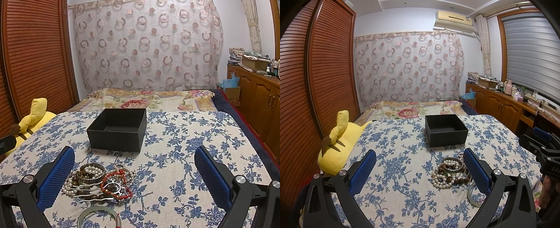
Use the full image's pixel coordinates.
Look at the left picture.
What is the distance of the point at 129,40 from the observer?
2005 millimetres

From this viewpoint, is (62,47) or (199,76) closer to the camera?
(62,47)

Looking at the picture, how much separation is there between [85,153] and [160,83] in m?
2.026

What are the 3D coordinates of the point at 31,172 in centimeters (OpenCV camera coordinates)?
(-26.3, 14.8, 27.0)

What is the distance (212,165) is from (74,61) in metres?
2.536

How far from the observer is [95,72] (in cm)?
227.3

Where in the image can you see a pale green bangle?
(99, 224)

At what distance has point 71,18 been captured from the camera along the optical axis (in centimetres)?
188.8

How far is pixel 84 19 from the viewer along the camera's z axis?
1.892 m

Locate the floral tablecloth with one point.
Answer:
(183, 161)

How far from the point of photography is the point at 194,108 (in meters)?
1.157

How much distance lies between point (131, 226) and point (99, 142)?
0.705 ft

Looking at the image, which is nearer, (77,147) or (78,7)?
(77,147)

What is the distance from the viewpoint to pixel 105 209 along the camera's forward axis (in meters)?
0.207

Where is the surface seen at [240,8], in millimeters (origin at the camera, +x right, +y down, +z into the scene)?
(1641, -1640, 1478)

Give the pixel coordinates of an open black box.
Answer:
(118, 129)

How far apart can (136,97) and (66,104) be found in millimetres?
717

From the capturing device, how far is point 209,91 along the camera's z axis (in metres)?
1.429

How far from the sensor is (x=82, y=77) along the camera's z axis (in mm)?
2336

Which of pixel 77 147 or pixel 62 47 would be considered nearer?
pixel 77 147
